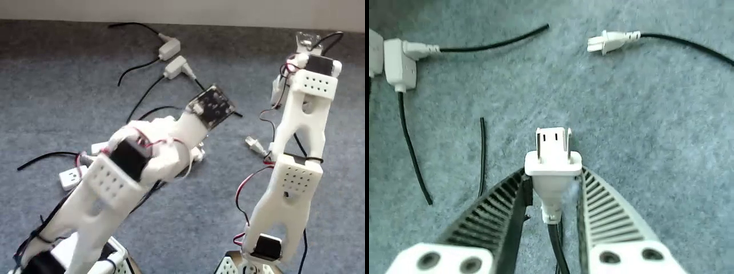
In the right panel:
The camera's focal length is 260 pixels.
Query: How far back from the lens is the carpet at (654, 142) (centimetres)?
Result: It's about 25.2 cm away.
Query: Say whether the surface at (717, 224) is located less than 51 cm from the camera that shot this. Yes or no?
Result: yes
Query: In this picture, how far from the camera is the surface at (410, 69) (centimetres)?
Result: Roughly 29.7 cm from the viewpoint.
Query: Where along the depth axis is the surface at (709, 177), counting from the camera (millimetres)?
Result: Roughly 237 mm.
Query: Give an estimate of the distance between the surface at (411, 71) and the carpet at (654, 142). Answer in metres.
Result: Roughly 0.278 m in a straight line.
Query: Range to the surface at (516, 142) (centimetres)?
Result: I'd say 27.5 cm.
